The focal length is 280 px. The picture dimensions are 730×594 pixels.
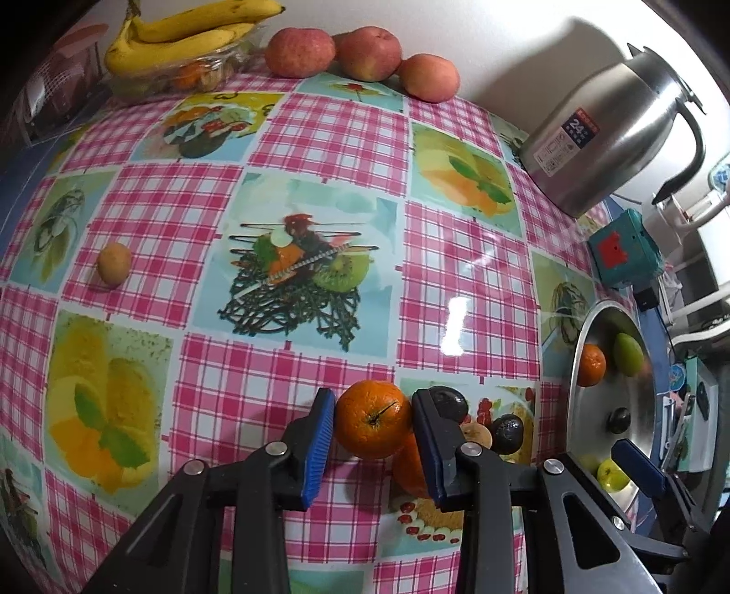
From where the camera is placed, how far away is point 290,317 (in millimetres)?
152

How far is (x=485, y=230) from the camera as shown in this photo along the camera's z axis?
0.694 ft

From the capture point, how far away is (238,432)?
12.7 cm

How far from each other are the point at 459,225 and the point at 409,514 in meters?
0.206

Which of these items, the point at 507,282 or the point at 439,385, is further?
the point at 507,282

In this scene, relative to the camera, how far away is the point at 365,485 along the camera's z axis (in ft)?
0.448

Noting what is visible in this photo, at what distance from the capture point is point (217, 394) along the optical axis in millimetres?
130

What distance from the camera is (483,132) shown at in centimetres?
27.1

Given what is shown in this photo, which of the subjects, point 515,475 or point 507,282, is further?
point 507,282

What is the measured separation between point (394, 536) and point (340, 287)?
6.07 inches

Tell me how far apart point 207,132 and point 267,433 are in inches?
9.26

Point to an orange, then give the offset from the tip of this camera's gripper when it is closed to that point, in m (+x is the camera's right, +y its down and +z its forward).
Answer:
(373, 419), offset (0.002, 0.005, -0.021)

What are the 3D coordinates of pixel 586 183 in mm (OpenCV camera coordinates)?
(253, -161, 224)

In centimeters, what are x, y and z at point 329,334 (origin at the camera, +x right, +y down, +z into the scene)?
(-2.2, 0.7, 15.5)

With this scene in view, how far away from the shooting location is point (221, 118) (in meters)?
0.174

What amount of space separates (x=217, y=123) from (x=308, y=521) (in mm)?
302

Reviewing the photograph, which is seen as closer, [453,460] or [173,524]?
[173,524]

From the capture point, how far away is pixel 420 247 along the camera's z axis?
0.612ft
